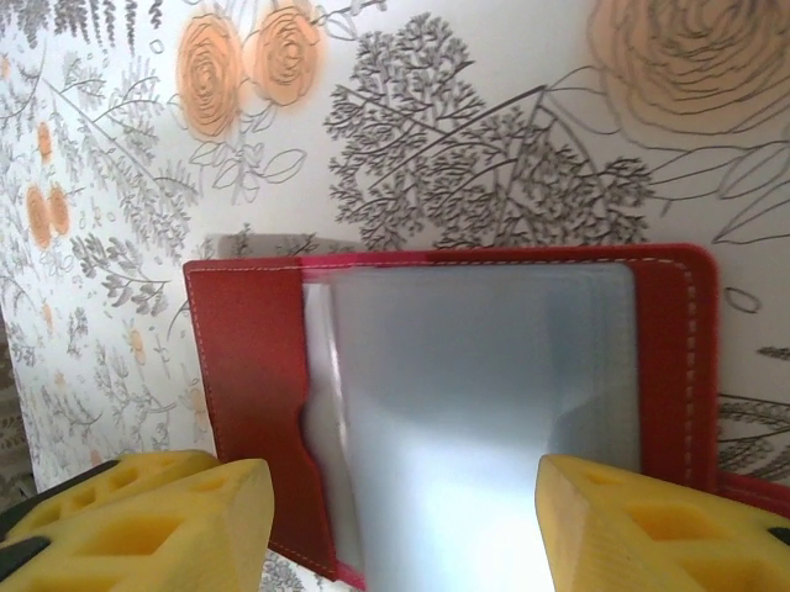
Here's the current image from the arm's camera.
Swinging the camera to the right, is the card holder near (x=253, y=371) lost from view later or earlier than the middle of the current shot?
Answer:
Earlier
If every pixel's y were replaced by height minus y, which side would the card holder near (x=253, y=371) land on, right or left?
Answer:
Left
